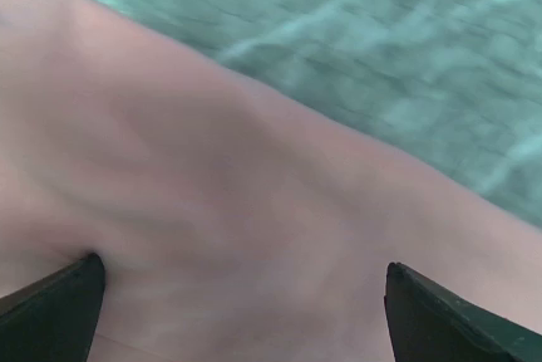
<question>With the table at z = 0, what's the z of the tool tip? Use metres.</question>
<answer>0.016 meters</answer>
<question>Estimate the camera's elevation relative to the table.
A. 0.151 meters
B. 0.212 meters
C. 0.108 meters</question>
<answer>A.</answer>
